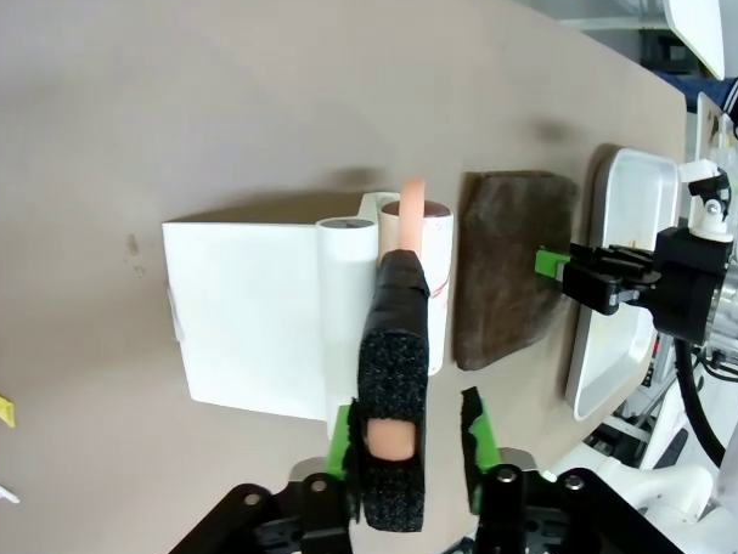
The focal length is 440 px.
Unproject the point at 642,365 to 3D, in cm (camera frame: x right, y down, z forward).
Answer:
(56.0, 17.9, 77.1)

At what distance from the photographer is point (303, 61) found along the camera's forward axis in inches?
8.99

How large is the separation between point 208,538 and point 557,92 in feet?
1.43

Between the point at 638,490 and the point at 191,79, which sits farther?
the point at 638,490

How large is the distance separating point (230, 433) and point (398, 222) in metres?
0.17

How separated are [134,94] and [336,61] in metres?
0.12

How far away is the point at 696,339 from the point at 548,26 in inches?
12.11

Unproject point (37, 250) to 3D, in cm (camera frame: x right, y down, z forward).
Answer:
(-16.0, -1.3, 17.0)

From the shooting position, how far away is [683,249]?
11.22 inches

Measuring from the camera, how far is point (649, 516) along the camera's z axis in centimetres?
62.6

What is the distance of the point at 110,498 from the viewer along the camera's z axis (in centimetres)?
21.7

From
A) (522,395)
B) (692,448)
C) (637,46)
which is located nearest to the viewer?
(522,395)

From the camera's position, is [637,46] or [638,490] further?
[637,46]

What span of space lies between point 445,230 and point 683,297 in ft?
0.68

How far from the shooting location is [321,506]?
0.09 m

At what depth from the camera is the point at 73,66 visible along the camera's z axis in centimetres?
15.8

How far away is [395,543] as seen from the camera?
40.4 centimetres

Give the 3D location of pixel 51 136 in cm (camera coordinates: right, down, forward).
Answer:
(-14.9, -6.7, 16.2)

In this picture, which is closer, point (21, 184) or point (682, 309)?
point (21, 184)

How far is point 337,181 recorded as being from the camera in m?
0.26

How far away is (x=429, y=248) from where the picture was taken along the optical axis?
0.794 feet

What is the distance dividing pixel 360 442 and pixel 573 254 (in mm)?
334

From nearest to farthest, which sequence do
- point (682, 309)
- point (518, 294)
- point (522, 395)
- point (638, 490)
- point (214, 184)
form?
point (214, 184)
point (682, 309)
point (518, 294)
point (522, 395)
point (638, 490)
